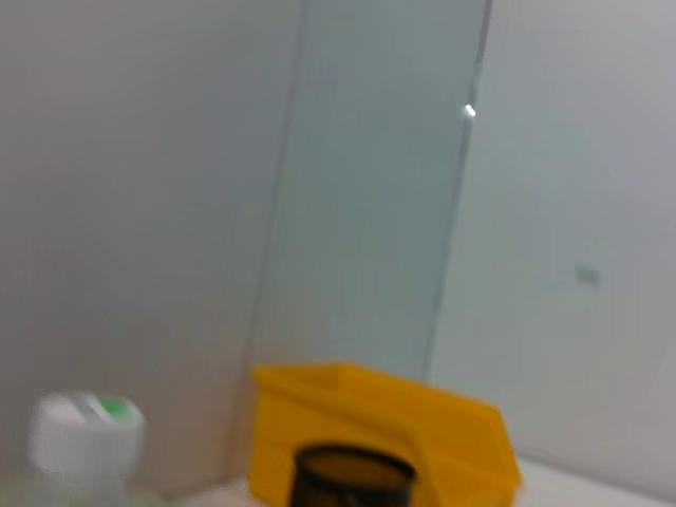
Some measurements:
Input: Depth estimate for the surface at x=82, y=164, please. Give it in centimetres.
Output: 46 cm
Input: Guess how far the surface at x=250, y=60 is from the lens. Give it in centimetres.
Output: 57 cm
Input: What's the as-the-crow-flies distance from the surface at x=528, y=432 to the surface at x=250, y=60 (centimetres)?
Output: 61 cm
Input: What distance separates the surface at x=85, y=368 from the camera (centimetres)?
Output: 48 cm
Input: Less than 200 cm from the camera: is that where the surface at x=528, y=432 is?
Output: yep
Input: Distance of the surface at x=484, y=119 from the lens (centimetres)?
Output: 93 cm
